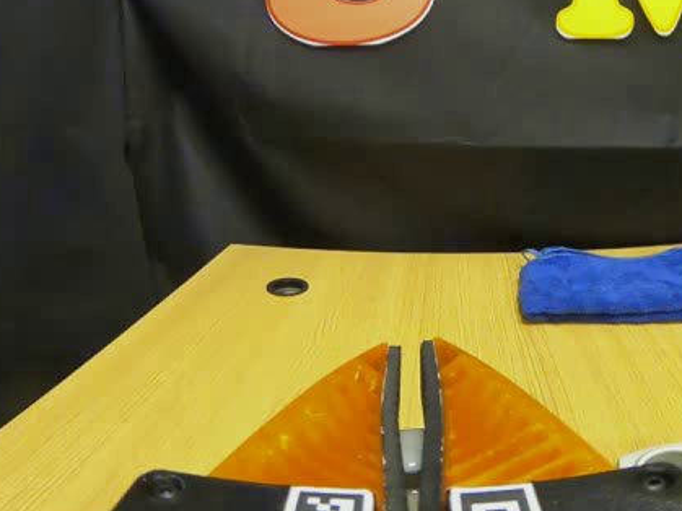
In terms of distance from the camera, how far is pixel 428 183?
70.8cm

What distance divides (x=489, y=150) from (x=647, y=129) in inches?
8.73

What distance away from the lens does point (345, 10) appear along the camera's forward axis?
0.650 meters

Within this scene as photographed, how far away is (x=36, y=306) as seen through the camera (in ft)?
2.377

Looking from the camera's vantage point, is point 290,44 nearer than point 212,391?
No

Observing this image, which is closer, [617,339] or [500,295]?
[617,339]

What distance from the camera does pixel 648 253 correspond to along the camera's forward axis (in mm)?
645

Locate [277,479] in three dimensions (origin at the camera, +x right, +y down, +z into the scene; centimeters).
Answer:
(-1.4, 5.3, 9.8)

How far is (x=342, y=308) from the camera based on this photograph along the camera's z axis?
603mm

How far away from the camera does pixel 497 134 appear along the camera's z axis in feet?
2.121

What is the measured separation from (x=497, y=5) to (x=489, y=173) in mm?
262

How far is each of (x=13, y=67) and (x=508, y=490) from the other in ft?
2.591

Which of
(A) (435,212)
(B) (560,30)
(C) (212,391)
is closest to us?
(C) (212,391)

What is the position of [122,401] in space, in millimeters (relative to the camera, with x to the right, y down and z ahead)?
(-188, 152, 412)

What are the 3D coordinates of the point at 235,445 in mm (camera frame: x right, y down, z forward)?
(-83, 168, 373)

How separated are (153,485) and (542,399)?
39.3cm

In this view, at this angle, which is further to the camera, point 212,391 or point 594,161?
point 594,161

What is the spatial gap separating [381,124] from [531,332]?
37.2 cm

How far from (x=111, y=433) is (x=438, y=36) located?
642 millimetres

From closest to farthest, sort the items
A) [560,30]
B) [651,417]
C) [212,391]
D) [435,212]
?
[651,417] < [212,391] < [560,30] < [435,212]

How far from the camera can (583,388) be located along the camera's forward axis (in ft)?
1.359

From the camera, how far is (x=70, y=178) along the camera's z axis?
0.723 meters

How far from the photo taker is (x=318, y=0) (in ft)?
2.150
